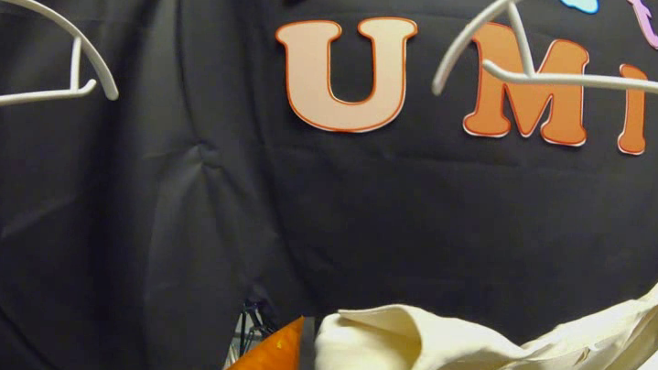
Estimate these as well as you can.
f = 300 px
[request] Please report how much more distance separates the camera from point <517, 215> than from point <113, 238>. Roughly is fine.
[reply] approximately 15 centimetres
[request] Please report how much more distance separates the camera from point <370, 226> than from point <379, 129>. Roughly is fine.
[reply] approximately 10 centimetres
[request] Between point <544, 149> and point <405, 295>, how much farther out is the latter? Roughly is fine.
[reply] approximately 21 centimetres
[request] Tell me how far into the scene point <302, 190> sits, measured from the camera. Roughly is fine.
[reply] approximately 75 centimetres
[request] How far apart are point <544, 149> and point <370, 226> in real space, point to point? Roughly is fine.
[reply] approximately 50 centimetres
